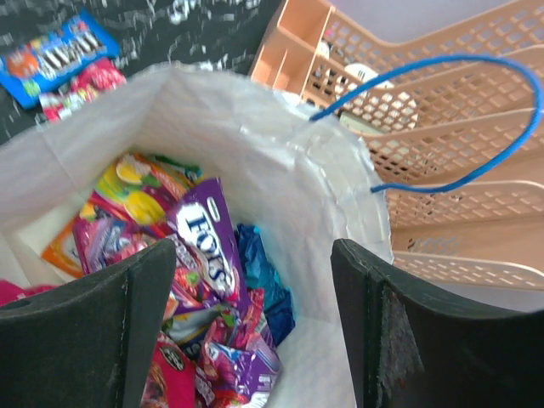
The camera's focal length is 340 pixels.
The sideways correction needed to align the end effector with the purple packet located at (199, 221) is 5.9 centimetres left.
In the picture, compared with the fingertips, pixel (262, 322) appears lower.
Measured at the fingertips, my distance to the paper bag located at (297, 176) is 16.3 centimetres.
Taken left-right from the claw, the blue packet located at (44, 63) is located 24.7 centimetres left.
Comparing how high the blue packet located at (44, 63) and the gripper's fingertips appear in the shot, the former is higher.
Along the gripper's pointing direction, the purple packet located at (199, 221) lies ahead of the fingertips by 11.0 centimetres.
